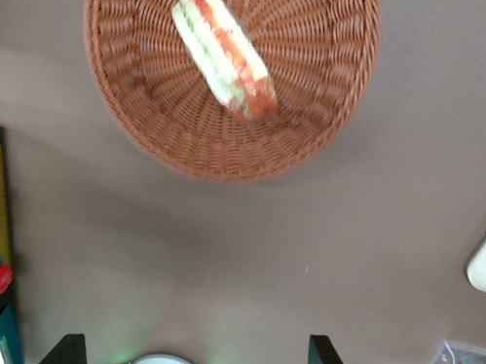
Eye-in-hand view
### What's nearer the fingertips, the basket seen at <205, 147> or the sandwich seen at <221, 49>?
(A) the basket (B) the sandwich
(B)

